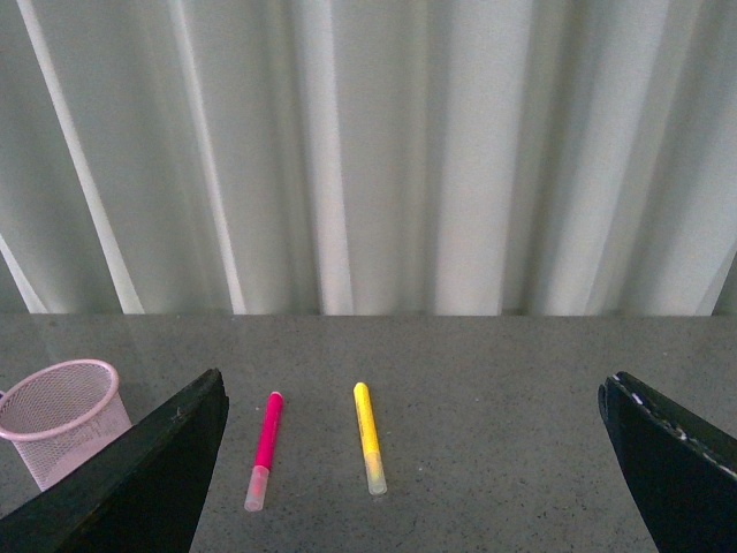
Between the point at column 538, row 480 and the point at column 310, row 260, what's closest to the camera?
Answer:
the point at column 538, row 480
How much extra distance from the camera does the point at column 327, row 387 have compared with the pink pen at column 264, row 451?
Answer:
9.0 cm
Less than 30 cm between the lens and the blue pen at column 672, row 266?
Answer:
I can't tell, because I don't see any blue pen.
